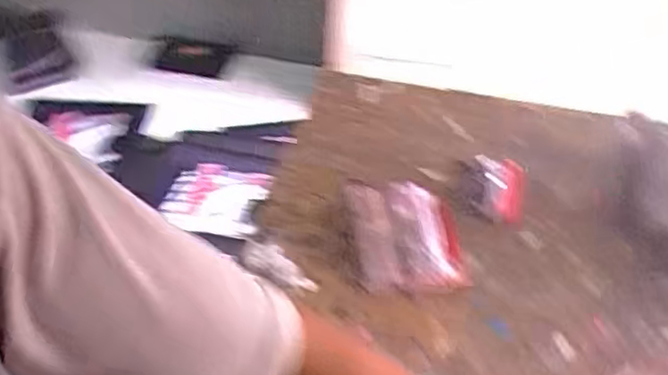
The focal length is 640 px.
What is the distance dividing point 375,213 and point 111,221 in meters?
0.442

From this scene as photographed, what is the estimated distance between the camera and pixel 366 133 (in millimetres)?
842

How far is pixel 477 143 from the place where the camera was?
83.6cm

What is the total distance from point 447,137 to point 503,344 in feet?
1.022

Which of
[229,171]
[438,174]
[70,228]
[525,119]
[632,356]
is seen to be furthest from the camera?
[229,171]

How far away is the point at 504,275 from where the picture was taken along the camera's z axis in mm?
683

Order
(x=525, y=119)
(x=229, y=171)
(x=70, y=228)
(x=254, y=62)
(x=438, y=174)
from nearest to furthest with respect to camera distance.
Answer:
(x=70, y=228) < (x=438, y=174) < (x=525, y=119) < (x=229, y=171) < (x=254, y=62)

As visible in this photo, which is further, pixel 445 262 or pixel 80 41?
pixel 80 41

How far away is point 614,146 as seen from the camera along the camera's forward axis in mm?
836

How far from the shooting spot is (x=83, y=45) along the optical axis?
223.5 cm

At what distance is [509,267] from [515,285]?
25mm

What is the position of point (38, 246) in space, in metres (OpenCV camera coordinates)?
(-0.124, 0.025, 0.270)

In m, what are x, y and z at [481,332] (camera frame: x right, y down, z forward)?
(0.144, 0.141, 0.625)

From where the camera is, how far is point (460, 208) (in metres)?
0.738

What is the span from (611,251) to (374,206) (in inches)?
10.13

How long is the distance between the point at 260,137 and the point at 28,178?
153.1cm

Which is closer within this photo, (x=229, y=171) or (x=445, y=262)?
(x=445, y=262)

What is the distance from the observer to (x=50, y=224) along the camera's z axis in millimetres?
272

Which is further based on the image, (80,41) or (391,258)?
(80,41)

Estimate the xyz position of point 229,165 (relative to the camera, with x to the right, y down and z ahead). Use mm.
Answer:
(-288, -60, 1765)

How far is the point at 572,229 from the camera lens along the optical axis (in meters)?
0.717

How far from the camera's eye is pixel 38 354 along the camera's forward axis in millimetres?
278

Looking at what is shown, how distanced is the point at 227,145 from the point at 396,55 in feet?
1.847
